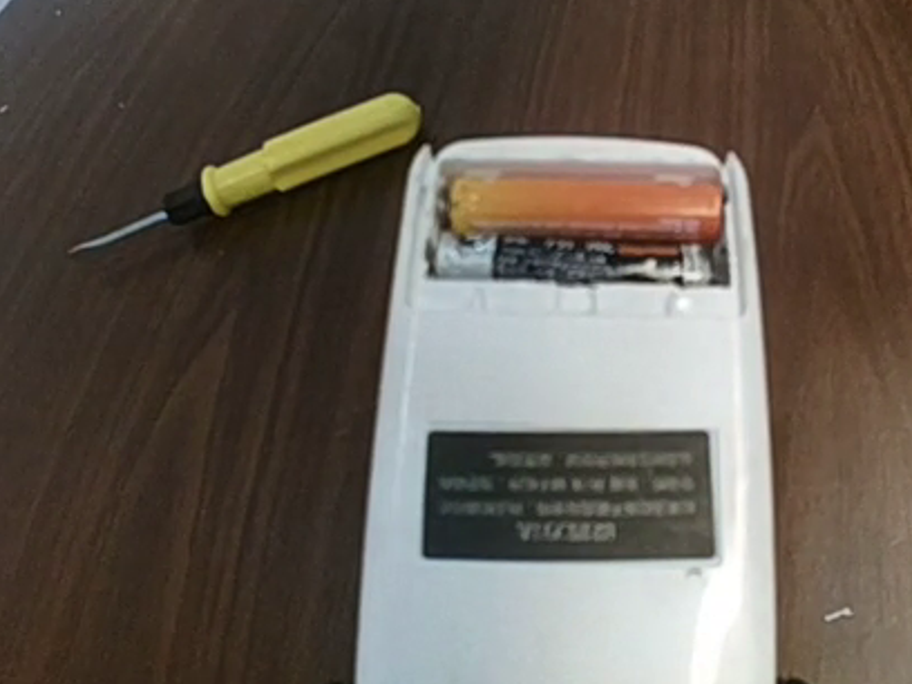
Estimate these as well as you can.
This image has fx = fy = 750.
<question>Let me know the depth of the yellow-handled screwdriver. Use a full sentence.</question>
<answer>From where the picture was taken, the yellow-handled screwdriver is about 24.7 cm away.</answer>
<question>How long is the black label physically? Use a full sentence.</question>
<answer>From one end to the other, the black label is roughly 3.6 cm.</answer>
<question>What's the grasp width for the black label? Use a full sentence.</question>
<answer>Side to side, the width of the black label is about 1.6 cm.</answer>
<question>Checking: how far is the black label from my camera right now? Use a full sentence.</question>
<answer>The distance between the lens and the black label is 9.3 cm.</answer>
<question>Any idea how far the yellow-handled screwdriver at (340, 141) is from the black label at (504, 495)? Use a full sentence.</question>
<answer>The real-world distance between the yellow-handled screwdriver at (340, 141) and the black label at (504, 495) is approximately 18.8 cm.</answer>
